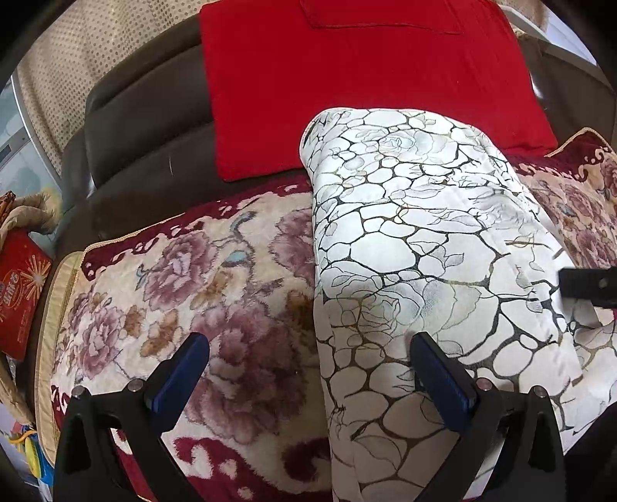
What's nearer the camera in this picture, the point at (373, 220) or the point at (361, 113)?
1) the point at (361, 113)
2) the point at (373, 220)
2
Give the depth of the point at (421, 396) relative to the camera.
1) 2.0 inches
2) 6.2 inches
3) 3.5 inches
3
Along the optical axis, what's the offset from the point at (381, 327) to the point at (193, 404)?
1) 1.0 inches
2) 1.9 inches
2
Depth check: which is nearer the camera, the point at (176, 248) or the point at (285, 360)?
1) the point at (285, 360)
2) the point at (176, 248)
1
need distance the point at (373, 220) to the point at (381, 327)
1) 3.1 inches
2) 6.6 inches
1
